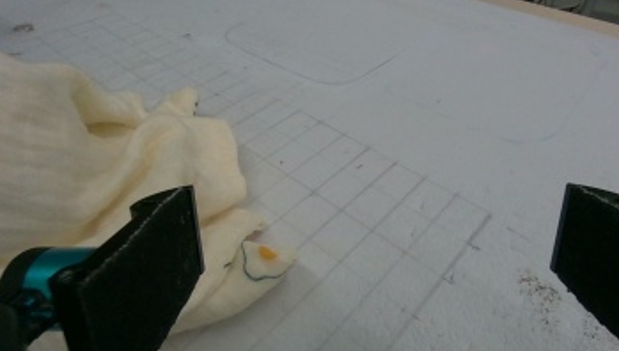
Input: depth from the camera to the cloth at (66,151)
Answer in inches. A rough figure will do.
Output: Around 6 in
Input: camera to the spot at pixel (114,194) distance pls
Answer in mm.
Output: Around 154 mm
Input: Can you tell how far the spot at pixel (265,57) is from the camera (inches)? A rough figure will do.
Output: Around 12 in
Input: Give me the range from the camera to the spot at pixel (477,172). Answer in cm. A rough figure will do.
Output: Around 21 cm
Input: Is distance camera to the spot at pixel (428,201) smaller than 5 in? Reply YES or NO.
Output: NO
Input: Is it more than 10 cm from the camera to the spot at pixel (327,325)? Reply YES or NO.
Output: YES
